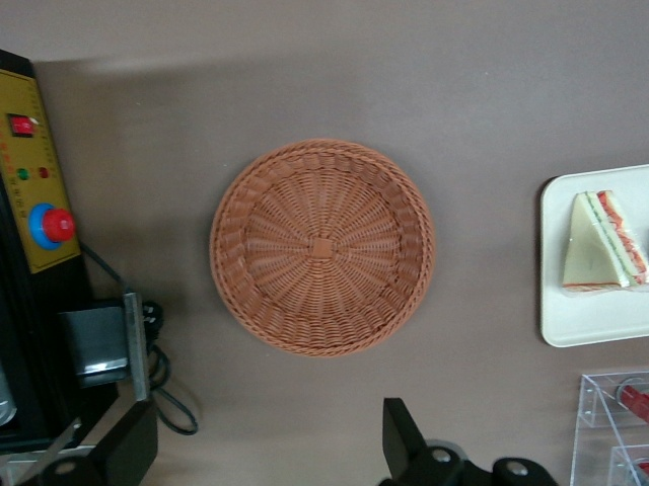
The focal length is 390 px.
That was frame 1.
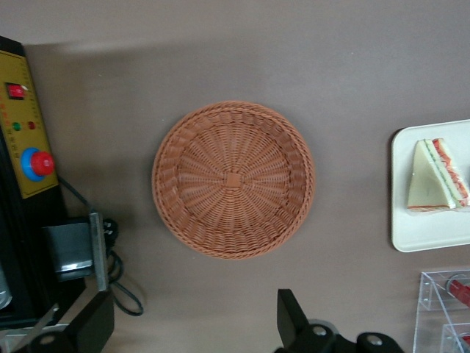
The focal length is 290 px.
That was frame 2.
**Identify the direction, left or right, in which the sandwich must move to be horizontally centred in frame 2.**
Left

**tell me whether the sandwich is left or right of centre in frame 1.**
Right

